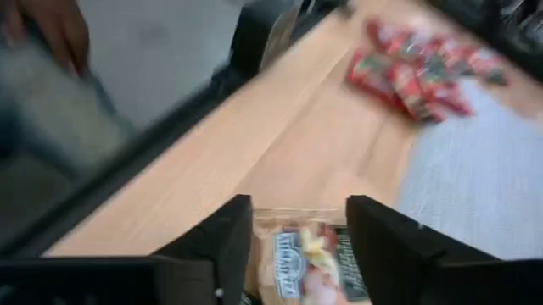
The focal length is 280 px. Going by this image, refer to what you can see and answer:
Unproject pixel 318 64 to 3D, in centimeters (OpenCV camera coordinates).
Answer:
(4.3, -8.3, 25.6)

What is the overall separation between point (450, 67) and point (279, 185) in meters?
0.348

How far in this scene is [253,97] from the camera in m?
0.201

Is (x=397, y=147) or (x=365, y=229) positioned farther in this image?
(x=397, y=147)

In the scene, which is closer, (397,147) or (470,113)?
(397,147)

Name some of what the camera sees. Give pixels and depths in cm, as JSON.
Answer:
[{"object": "pale sachets", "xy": [307, 263], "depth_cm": 14.1}]

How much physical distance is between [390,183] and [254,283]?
12.9 centimetres

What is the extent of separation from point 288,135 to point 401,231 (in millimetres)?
129

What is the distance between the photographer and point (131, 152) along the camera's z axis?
0.144m

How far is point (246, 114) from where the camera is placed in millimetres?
188

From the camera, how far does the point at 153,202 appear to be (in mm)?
134

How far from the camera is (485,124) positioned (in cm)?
32.5

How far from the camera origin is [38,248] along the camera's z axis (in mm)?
109

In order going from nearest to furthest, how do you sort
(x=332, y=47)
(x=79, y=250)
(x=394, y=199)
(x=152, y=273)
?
(x=152, y=273)
(x=79, y=250)
(x=394, y=199)
(x=332, y=47)

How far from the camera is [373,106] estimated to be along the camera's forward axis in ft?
0.832

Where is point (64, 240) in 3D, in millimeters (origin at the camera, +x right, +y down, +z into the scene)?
(-86, 36, 112)

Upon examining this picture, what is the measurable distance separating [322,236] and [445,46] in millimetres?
407

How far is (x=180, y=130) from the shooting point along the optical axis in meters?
0.164
